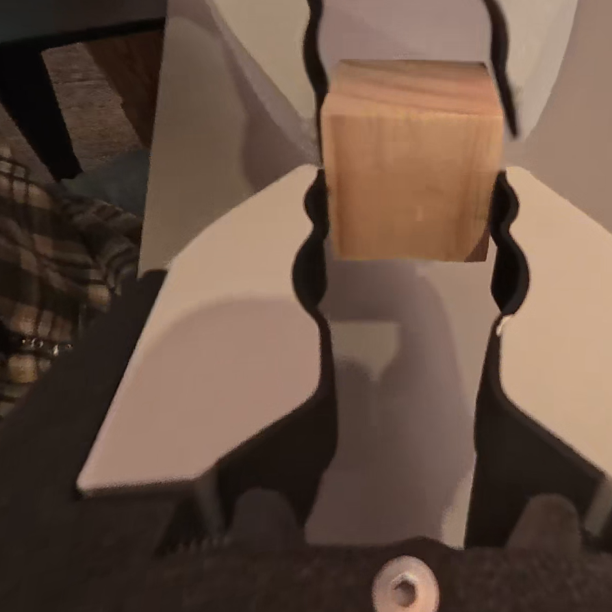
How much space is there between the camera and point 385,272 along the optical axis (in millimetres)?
283

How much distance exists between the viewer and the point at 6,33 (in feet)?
1.543

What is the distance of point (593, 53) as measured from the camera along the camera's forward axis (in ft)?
1.015

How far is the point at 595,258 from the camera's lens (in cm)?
8.9

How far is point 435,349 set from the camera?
10.38 inches

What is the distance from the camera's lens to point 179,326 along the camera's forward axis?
88 mm

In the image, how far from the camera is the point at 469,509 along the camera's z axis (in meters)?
0.237

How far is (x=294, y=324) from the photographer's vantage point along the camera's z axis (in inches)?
3.36

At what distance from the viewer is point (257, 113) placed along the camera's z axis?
335 mm
